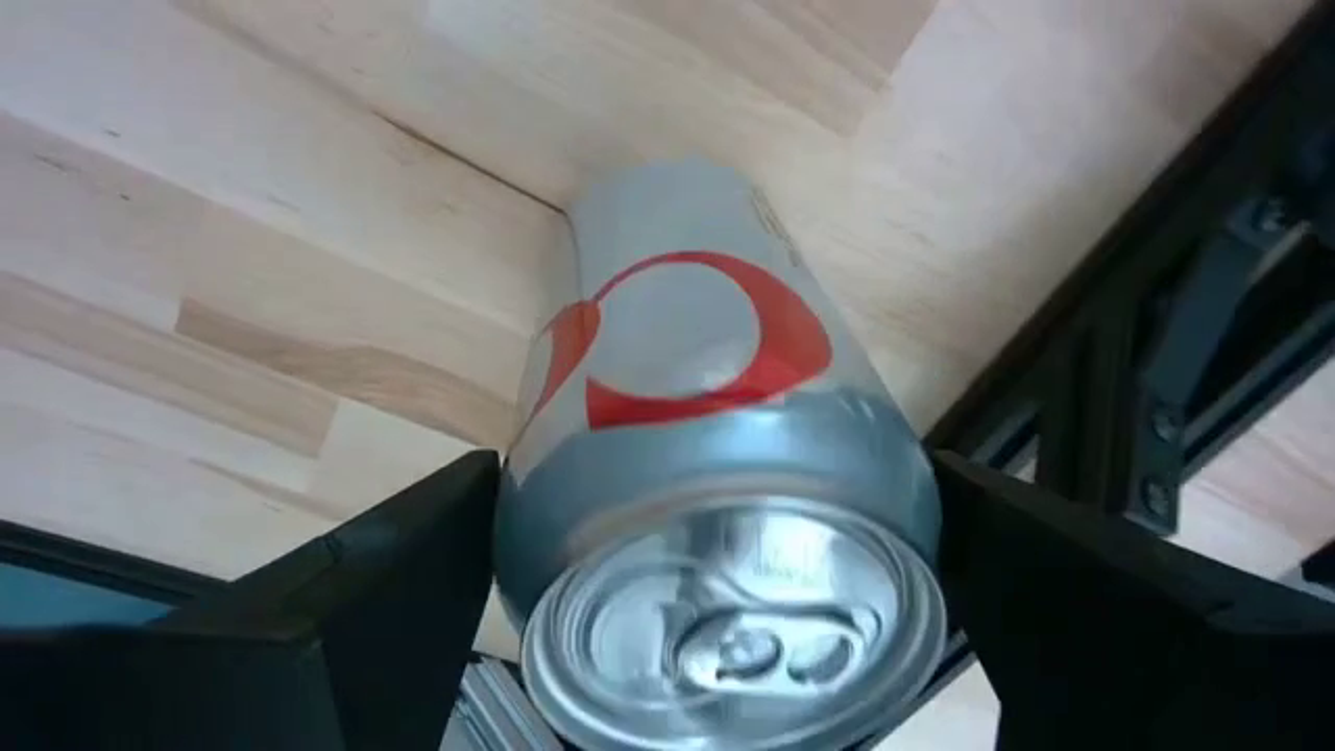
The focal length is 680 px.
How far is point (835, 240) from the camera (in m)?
0.184
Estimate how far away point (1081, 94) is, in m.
0.166
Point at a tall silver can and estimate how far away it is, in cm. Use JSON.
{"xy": [720, 510], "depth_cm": 7.6}
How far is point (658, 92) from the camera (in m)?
0.162
